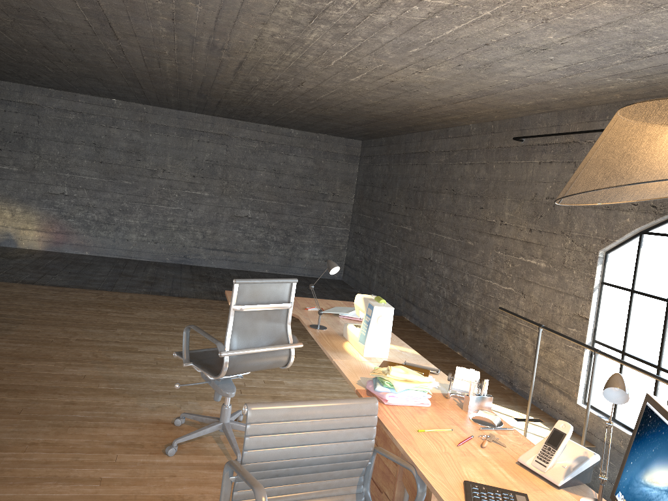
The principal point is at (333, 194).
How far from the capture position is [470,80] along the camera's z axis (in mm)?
4340

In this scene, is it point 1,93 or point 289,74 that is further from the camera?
point 1,93

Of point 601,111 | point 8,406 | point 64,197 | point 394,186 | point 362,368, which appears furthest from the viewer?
point 64,197

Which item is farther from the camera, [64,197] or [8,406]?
[64,197]

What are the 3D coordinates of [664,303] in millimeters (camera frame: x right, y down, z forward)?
(11198, 3676, 19514)

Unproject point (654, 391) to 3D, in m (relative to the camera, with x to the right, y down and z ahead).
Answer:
(2.10, 1.29, 3.77)

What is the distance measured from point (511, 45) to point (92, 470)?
125 inches

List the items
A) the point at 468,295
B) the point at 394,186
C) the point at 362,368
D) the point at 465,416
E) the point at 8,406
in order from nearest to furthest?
1. the point at 465,416
2. the point at 362,368
3. the point at 8,406
4. the point at 468,295
5. the point at 394,186

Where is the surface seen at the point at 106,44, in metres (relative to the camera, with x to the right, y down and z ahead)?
(-1.96, -1.29, 4.95)

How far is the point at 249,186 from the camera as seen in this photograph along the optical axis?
10.1m

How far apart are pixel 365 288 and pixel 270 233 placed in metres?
2.06

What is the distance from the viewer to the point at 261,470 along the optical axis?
1.82m

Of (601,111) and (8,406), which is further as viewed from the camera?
(601,111)

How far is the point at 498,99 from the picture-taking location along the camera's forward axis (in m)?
4.91

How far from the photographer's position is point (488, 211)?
19.6 feet

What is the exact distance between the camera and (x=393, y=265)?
8316 millimetres

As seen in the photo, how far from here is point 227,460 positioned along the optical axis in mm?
3169

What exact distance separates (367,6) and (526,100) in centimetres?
231

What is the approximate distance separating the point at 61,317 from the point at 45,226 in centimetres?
444

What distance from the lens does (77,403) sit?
3.62 meters

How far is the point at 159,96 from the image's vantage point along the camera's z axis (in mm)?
8131

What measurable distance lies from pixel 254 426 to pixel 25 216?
8.81 metres

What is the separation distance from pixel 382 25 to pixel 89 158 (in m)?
7.52
